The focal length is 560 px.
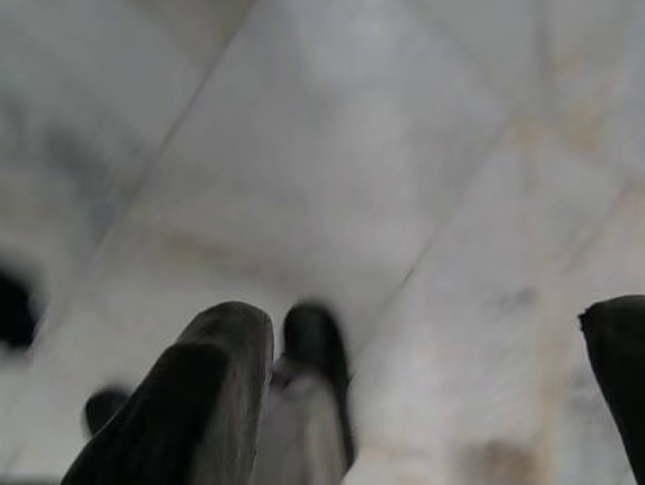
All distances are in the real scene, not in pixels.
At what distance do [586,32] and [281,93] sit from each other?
337 mm

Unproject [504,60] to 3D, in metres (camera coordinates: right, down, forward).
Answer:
(0.198, -0.197, 0.600)

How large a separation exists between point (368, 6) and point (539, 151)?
0.24 metres

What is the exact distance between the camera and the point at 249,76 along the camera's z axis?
62.7cm

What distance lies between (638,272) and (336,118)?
37.8 cm

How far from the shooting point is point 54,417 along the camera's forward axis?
67.0cm

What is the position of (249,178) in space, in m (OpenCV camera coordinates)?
(-0.082, -0.071, 0.634)

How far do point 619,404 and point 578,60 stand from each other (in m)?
0.60

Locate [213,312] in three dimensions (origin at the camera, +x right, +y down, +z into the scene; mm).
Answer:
(-18, 12, 94)

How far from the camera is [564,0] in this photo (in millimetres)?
592

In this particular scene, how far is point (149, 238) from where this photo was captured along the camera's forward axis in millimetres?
652

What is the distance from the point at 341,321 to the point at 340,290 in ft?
0.11

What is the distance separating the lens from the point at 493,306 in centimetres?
61.4

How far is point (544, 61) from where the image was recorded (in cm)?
59.7

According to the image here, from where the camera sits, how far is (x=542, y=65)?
597 millimetres

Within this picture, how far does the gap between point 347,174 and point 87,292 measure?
33.4 centimetres

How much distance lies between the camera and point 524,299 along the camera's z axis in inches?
24.05

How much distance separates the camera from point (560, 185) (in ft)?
1.98
